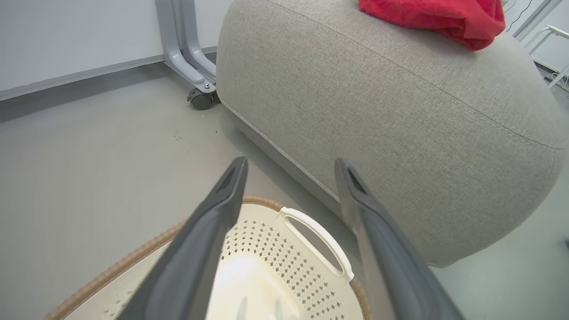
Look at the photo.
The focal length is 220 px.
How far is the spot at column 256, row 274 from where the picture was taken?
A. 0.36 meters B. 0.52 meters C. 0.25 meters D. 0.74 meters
A
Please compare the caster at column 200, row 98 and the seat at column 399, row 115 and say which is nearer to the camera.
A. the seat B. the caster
A
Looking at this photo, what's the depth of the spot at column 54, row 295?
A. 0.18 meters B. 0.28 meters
B
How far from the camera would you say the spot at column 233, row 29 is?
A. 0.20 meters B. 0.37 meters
B
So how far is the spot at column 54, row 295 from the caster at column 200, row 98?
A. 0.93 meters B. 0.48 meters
B
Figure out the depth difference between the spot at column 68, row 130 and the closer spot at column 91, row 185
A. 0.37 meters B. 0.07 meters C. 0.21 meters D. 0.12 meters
B
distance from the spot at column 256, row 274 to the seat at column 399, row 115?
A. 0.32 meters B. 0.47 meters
A
